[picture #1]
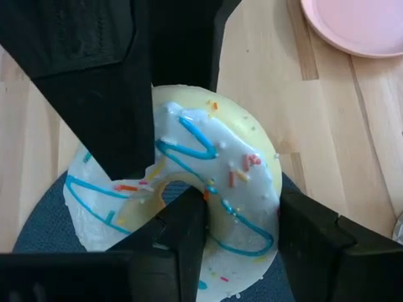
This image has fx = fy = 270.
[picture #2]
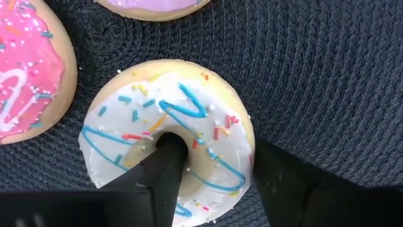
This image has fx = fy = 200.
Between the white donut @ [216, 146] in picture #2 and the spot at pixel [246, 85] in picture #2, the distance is 0.040 m.
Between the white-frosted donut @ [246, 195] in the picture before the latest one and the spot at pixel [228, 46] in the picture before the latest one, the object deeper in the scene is the spot at pixel [228, 46] in the picture before the latest one.
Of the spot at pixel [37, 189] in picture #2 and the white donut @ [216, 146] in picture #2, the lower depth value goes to the white donut @ [216, 146] in picture #2.
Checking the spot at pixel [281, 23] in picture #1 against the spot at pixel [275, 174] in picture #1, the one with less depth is the spot at pixel [275, 174] in picture #1.
